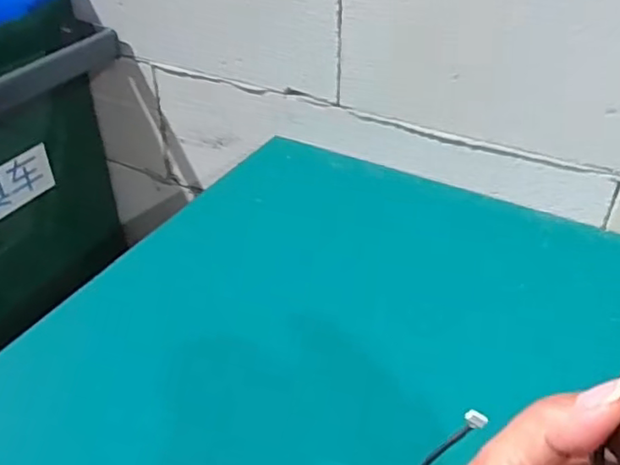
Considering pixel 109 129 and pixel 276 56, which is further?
pixel 109 129

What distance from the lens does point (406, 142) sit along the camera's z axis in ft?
2.35

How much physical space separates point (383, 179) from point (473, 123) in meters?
0.13

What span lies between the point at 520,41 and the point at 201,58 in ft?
1.30

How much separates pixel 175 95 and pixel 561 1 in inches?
19.85

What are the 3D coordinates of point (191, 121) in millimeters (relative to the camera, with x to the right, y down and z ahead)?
(-169, -158, 882)

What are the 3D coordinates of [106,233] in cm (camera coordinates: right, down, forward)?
(-38.0, 0.2, 114.7)

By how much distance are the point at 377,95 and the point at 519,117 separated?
0.495 feet

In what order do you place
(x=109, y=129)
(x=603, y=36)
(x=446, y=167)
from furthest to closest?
1. (x=109, y=129)
2. (x=446, y=167)
3. (x=603, y=36)

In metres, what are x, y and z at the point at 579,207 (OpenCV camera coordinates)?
(0.273, -0.026, 0.660)

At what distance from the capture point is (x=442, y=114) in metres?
0.66

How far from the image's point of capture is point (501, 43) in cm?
59.8

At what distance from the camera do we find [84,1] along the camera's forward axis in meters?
0.84

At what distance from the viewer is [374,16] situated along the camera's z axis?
25.52 inches

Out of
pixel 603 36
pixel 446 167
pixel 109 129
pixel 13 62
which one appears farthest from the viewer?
pixel 109 129

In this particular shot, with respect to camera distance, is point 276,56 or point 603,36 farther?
point 276,56

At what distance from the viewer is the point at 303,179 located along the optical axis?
2.445ft

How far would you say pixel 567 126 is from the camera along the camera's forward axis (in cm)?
62.0

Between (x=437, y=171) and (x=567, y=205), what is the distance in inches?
5.45

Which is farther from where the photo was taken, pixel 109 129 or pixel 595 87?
pixel 109 129

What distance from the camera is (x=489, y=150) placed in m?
0.68

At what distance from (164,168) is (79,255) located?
313 mm

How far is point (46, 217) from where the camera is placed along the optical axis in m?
1.16
